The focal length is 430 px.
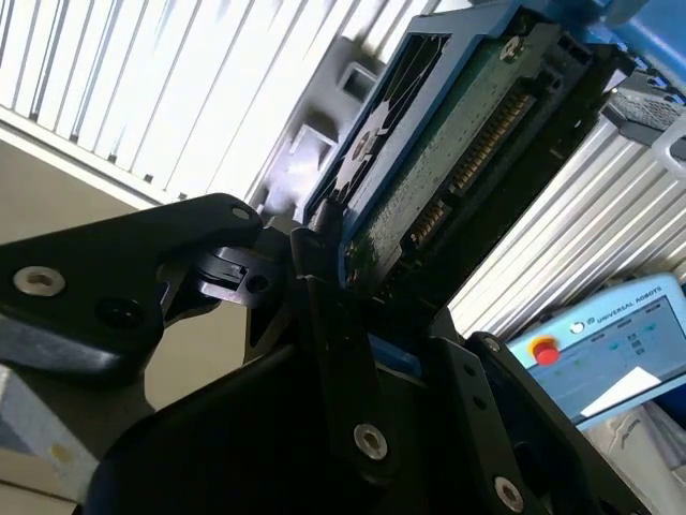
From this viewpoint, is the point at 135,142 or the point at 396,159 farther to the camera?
the point at 135,142

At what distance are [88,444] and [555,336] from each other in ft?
1.855

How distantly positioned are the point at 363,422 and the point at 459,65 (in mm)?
95

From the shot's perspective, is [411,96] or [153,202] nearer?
[411,96]

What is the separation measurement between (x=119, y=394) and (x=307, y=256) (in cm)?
5.9

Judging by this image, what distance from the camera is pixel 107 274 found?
0.244 feet

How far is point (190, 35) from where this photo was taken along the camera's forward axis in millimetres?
395

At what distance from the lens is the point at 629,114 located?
0.393 metres

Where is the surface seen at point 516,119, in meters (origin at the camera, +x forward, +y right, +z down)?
(0.094, 0.039, -0.030)

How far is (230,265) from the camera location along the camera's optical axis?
107mm

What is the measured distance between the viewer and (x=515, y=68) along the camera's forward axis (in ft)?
0.310

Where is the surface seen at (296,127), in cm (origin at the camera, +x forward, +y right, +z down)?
(43.1, -4.6, -13.0)

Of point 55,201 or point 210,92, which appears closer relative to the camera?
point 210,92

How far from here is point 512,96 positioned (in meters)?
0.093

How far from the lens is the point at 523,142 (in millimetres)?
94

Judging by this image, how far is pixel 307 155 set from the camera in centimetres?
43.8

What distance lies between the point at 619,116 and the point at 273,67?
346 mm

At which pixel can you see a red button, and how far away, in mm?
(546, 352), 520 mm
